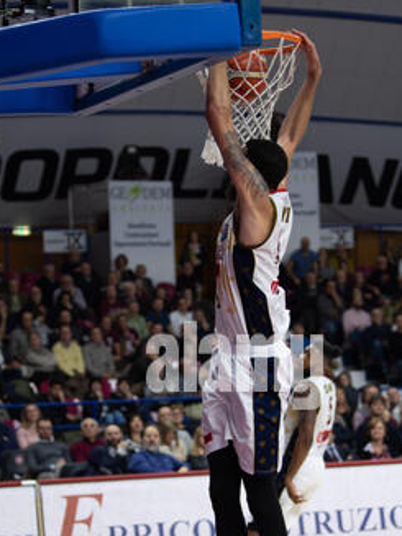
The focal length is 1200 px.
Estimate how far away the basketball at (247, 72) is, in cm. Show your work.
Edge pixels: (251, 51), (251, 102)
Physical size ≈ 27.9 cm
Size in pixels = 102 - 51 = 51 px
Distance from the camera = focal length × physical size / size in pixels = 1200 × 27.9 / 51 = 656.5 cm
